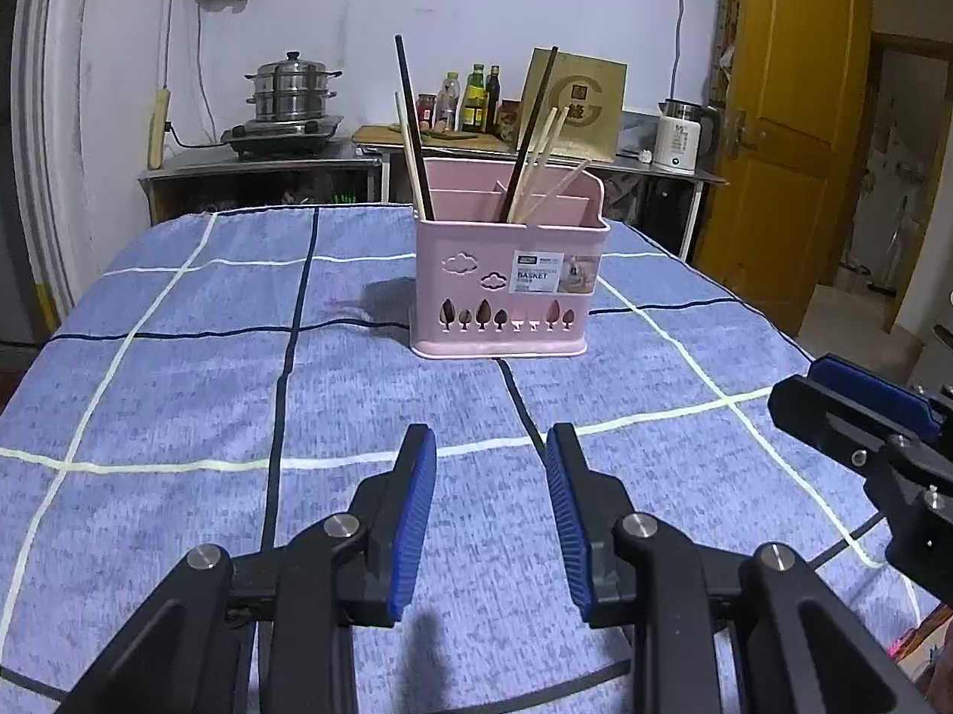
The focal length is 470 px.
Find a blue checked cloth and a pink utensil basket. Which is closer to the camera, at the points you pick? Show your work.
Blue checked cloth: at (128, 451), depth ~ 22.0 cm
Pink utensil basket: at (498, 288), depth ~ 34.9 cm
Comparison: 22.0 < 34.9
Answer: blue checked cloth
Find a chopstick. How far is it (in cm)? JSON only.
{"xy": [414, 128], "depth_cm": 31.9}
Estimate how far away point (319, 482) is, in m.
0.237
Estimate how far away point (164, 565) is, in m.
0.165
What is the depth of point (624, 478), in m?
0.266
